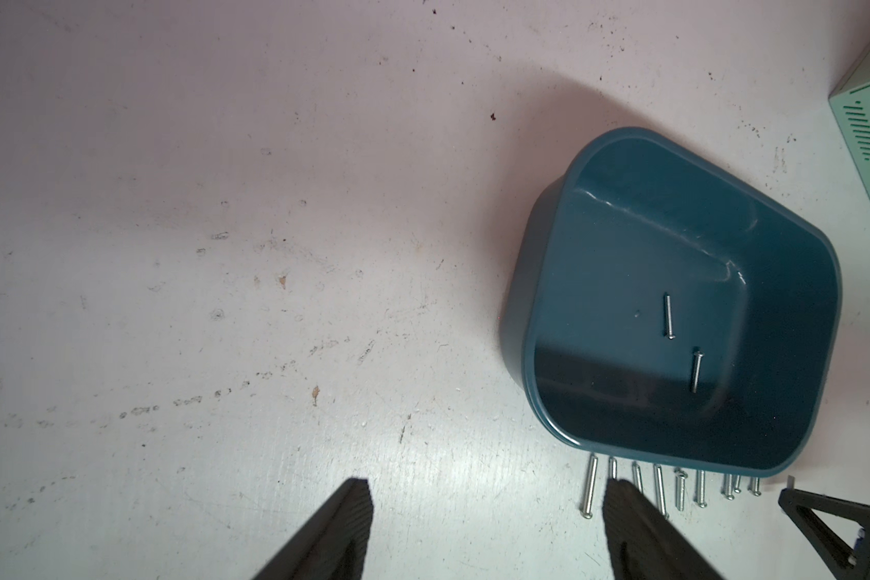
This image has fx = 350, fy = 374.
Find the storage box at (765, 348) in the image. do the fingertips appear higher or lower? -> lower
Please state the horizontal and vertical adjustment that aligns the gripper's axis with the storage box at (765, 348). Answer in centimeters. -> 23.4 cm to the right, 7.3 cm down
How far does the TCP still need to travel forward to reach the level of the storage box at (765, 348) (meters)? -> 0.178 m
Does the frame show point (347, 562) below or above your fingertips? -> below
